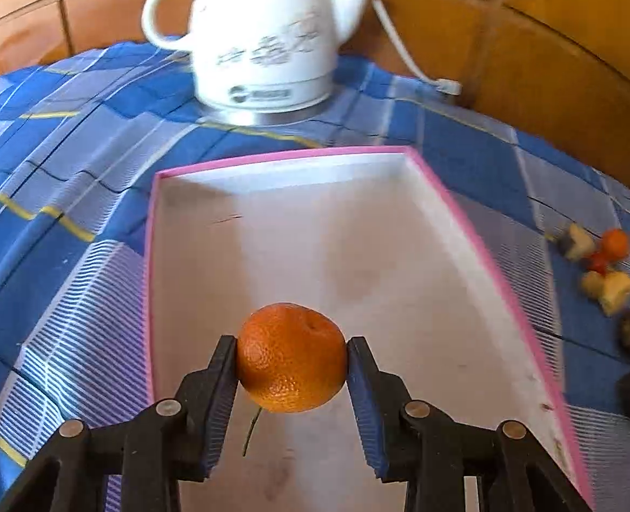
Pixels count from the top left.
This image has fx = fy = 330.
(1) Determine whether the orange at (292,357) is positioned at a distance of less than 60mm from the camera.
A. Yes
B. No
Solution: B. No
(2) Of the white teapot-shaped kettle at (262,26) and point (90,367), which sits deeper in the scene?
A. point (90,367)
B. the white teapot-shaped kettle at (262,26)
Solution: B. the white teapot-shaped kettle at (262,26)
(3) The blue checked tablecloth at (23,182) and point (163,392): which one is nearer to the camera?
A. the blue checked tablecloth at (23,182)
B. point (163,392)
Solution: B. point (163,392)
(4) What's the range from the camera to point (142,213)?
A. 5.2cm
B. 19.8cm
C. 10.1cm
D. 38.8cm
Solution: B. 19.8cm
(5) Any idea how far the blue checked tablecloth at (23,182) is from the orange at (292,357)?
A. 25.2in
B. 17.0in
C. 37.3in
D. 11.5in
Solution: D. 11.5in
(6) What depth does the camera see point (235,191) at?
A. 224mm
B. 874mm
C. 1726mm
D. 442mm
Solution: A. 224mm
